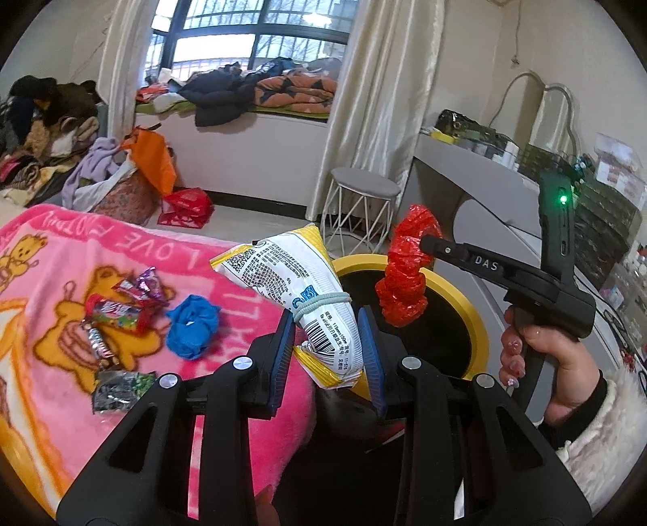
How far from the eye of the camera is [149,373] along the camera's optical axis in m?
0.186

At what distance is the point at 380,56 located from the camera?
37.76 inches

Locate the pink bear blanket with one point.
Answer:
(53,283)

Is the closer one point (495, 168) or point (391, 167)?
point (495, 168)

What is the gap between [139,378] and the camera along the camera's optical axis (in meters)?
0.166

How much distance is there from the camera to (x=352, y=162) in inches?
51.58

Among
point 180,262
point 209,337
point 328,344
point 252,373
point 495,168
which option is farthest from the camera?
point 495,168

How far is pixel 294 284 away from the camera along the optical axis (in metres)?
0.114

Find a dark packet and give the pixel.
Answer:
(117, 391)

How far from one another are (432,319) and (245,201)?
1463 mm

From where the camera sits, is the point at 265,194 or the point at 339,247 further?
the point at 265,194

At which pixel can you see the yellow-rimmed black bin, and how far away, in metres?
[465,300], 0.360 metres

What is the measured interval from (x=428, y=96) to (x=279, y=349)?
58.17 inches

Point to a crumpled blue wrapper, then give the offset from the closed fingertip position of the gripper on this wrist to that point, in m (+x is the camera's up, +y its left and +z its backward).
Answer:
[192, 324], offset (-0.035, 0.137, -0.098)

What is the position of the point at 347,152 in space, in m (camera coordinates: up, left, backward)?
(0.568, -0.128, -1.260)

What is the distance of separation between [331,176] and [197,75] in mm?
1280

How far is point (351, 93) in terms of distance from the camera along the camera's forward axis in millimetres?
1042

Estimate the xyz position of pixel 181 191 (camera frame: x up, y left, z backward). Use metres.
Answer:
(0.422, 0.902, -1.364)

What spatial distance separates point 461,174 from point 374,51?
795 mm

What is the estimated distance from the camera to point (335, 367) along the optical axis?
0.106 m

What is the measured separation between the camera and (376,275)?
0.417 metres
